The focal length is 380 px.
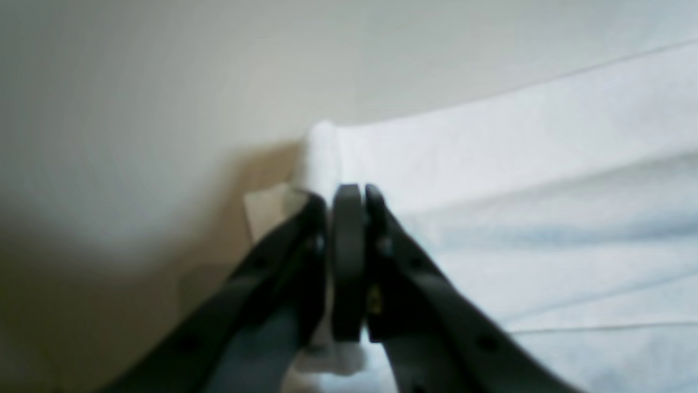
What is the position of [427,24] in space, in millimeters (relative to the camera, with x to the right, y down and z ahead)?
(25, -55, 126)

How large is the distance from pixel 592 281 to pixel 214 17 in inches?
6.47

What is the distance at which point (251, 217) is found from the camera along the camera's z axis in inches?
5.36

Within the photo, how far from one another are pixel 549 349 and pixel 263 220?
120mm

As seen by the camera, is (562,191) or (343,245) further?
(562,191)

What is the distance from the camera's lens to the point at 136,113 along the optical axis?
140mm

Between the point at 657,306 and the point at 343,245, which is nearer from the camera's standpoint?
the point at 343,245

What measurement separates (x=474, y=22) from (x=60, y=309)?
194mm

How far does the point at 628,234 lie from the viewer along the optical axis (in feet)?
0.44

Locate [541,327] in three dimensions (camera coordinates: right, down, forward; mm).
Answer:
(74, 50, 143)

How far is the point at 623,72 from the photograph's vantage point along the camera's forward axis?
0.13 meters

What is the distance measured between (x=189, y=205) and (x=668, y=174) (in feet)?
0.55

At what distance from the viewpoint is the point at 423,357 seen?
0.07 m

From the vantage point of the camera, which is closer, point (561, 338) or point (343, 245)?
point (343, 245)

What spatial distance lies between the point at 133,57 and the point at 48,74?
0.121ft

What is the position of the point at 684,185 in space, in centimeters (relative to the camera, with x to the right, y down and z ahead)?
(11.3, -0.4, 12.8)

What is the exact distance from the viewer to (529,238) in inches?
5.39

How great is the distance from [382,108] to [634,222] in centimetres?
9.7

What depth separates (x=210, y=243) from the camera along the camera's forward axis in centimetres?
14.1

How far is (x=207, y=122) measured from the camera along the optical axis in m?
0.14

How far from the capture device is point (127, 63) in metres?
0.14
